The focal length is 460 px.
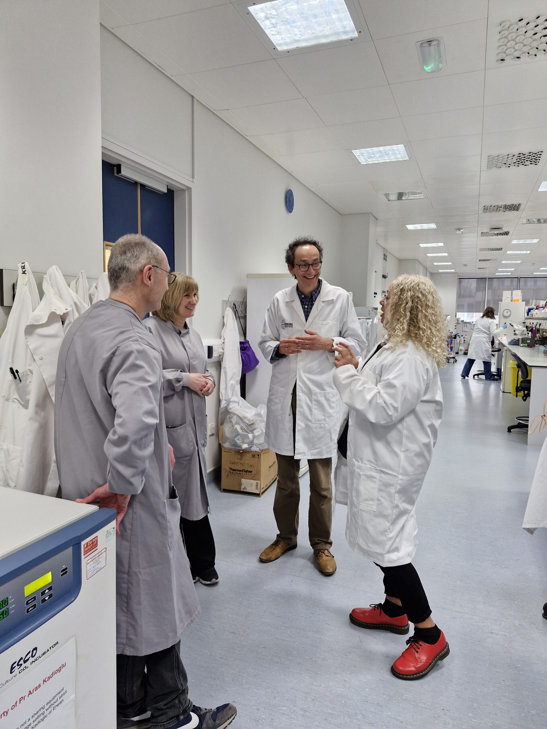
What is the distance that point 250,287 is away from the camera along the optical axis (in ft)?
13.0

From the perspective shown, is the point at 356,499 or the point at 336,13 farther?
the point at 336,13

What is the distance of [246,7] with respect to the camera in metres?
2.29

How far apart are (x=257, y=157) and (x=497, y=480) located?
3.51m

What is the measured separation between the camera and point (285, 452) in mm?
2375

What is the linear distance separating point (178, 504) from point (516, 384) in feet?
22.9

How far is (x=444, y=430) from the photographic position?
207 inches

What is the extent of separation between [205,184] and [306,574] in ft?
9.02

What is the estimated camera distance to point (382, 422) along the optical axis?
1515mm

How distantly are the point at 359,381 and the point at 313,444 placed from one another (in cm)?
81

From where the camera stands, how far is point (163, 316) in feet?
6.79

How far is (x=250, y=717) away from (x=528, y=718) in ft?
3.00

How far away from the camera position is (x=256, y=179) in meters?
4.27

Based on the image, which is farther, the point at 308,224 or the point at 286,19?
the point at 308,224

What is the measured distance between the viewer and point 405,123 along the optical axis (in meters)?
3.67

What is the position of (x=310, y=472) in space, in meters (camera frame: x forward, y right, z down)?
(2.43, 0.20, 0.57)

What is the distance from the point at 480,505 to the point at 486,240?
7.43 metres

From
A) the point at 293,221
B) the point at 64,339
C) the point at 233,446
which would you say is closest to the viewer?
the point at 64,339

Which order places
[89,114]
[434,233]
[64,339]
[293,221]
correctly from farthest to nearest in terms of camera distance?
[434,233]
[293,221]
[89,114]
[64,339]

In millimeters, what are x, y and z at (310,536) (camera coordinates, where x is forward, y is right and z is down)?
(2449, 198, 918)

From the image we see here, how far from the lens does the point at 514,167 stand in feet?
15.4

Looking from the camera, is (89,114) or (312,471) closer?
(89,114)

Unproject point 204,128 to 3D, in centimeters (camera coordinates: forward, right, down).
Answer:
(341, -51, -176)
